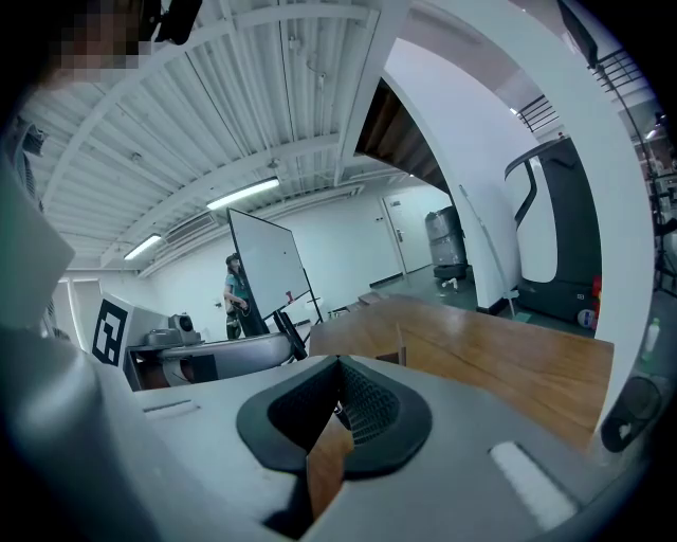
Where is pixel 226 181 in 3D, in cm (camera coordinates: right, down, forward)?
(-160.3, -129.9, 181.4)

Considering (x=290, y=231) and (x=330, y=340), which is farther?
(x=290, y=231)

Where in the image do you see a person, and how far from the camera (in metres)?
(234,286), 1.881 metres

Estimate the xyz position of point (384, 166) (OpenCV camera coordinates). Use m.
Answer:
(0.905, -2.148, 2.827)

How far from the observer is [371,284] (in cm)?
353.6

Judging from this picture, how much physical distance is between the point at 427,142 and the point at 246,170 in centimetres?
212.9

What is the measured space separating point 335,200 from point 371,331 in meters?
3.355

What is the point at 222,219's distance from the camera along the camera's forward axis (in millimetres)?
2835

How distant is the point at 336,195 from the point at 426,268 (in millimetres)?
2617

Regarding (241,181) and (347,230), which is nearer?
(241,181)

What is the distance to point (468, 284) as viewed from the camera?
1.652m

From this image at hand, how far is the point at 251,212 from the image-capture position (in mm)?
3111

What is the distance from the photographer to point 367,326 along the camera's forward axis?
698 millimetres

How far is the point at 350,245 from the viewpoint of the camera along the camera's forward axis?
347.6 cm

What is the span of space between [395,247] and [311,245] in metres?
1.904

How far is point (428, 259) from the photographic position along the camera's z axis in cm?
367.6

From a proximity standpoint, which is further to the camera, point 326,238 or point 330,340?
point 326,238

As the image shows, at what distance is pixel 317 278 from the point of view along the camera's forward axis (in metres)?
3.400
